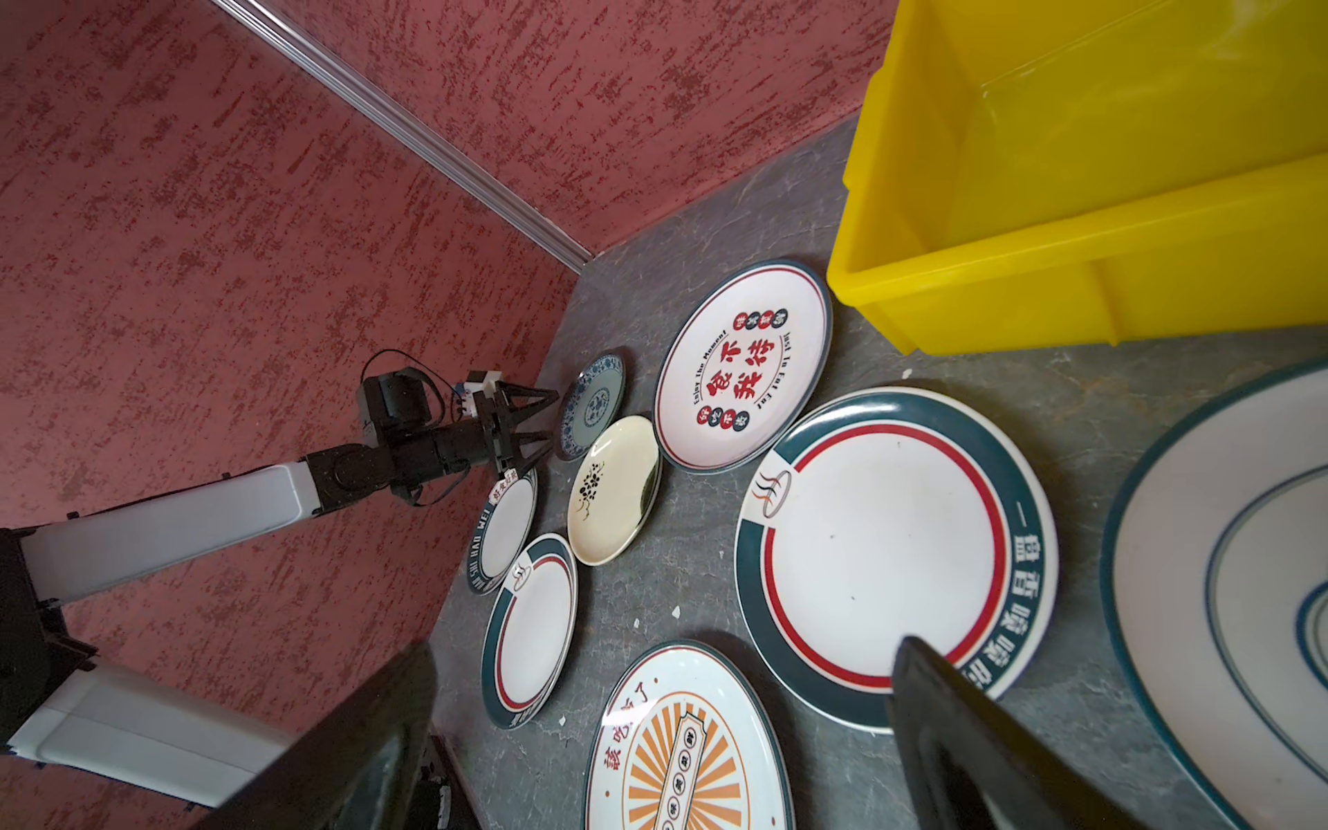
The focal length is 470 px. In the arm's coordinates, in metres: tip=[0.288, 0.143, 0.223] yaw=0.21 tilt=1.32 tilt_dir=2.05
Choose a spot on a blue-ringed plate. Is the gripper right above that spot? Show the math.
Blue-ringed plate: pixel (1187, 561)
Where the gripper would land: (999, 763)
Offset right in the image ≈ 0.096 m
Offset up in the image ≈ 0.050 m
Image right, in the arm's axes = (cos(yaw), sin(yaw)) = (cos(0.21), sin(0.21)) = (0.978, 0.208)
Image up, in the arm's axes = (-sin(yaw), cos(yaw)) = (-0.208, 0.978)
Move = offset right × image right + offset up × image up = 0.096 × (0.978, 0.208) + 0.050 × (-0.208, 0.978) = (0.083, 0.069) m
Goal = tip + move = (0.288, 0.143) + (0.083, 0.069) = (0.371, 0.212) m
Distance to move = √(0.083² + 0.069²) = 0.108 m
Lined up (within 0.02 m)? 0.108 ≥ 0.02, so no
